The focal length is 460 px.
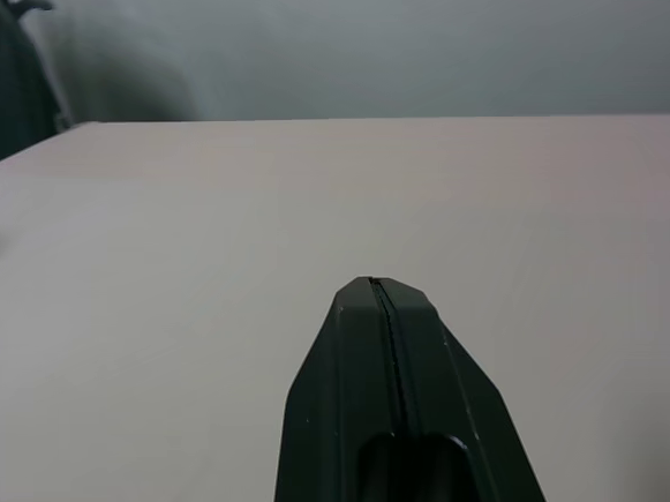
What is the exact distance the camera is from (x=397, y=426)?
0.201 feet

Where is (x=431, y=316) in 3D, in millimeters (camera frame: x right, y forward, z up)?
(16, 75, -11)

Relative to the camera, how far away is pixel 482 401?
0.065 meters

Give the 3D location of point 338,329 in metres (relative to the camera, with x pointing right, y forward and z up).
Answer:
(0.001, 0.071, -0.012)

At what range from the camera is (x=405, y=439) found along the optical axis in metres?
0.062

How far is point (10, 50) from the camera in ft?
2.659

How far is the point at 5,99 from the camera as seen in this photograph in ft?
2.663

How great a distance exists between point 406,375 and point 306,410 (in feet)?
0.050

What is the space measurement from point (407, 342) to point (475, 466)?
19mm

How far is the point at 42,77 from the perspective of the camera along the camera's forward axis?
85.2 centimetres

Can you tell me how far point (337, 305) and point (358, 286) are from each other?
11mm

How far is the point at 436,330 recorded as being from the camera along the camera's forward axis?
73mm

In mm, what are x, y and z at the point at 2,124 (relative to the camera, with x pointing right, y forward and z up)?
(-610, 811, 233)

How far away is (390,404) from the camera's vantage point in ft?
0.205

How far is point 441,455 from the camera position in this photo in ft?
0.203
